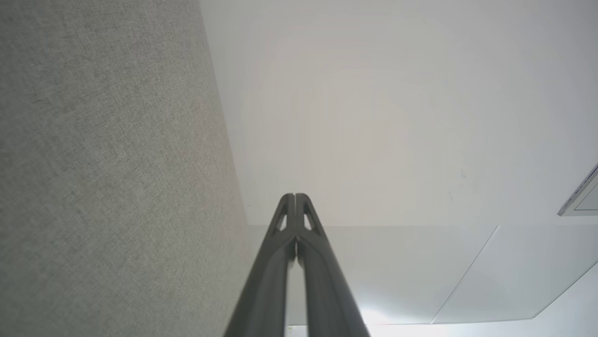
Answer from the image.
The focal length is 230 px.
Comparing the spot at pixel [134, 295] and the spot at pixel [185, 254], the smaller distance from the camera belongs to the spot at pixel [134, 295].
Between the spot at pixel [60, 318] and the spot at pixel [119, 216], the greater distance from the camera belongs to the spot at pixel [119, 216].
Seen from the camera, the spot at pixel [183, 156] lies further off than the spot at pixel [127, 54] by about 7 cm.
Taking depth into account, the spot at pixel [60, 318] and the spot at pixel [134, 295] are 6 cm apart.
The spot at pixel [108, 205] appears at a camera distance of 15 cm.
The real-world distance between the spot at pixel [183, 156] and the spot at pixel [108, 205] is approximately 10 cm.
